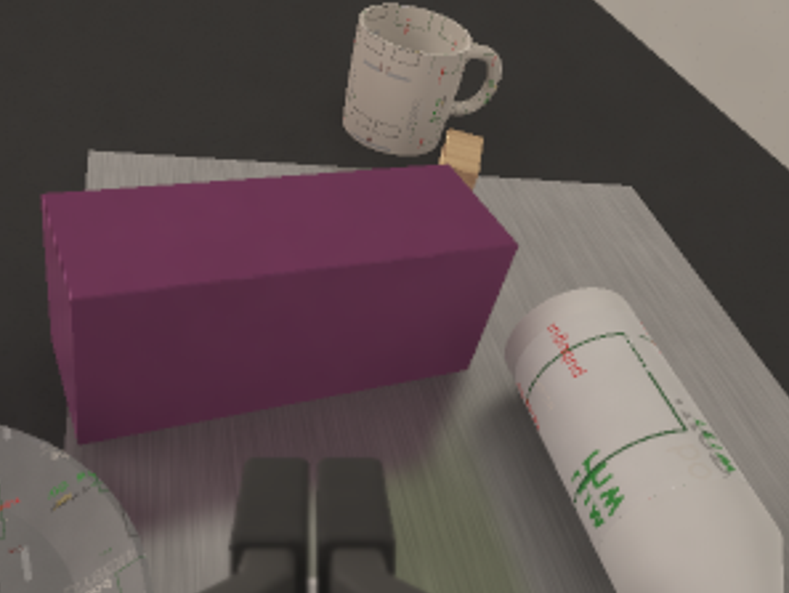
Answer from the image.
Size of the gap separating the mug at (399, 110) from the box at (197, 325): 6 in
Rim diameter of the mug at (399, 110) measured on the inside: 3 in
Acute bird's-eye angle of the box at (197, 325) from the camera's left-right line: 26 degrees
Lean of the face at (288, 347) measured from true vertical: 0 degrees
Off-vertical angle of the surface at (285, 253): 90 degrees
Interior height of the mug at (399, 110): 3 in
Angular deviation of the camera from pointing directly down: 52 degrees
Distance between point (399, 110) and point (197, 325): 12 in
